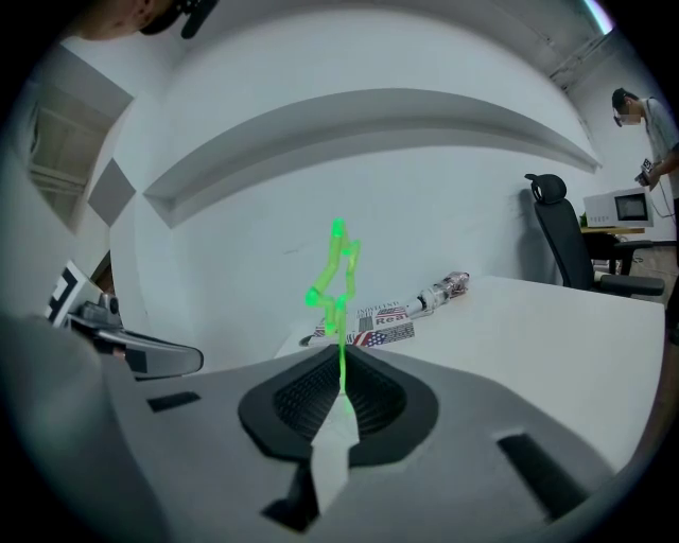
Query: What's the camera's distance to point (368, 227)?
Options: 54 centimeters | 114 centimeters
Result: 54 centimeters
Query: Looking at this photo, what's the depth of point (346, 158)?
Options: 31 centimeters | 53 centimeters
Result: 53 centimeters
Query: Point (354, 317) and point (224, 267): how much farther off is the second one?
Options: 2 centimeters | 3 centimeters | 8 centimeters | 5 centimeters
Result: 8 centimeters
